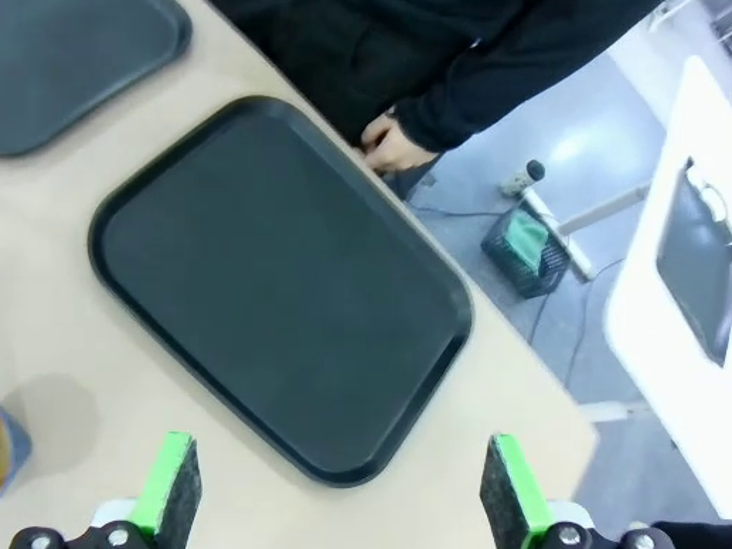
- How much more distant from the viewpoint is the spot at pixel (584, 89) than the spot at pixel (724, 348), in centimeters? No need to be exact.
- Approximately 163 cm.
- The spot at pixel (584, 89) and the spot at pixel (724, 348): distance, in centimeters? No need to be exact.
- About 204 cm.
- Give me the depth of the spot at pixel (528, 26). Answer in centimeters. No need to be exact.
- Approximately 47 cm.
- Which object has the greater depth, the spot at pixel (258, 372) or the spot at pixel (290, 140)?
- That's the spot at pixel (290, 140).
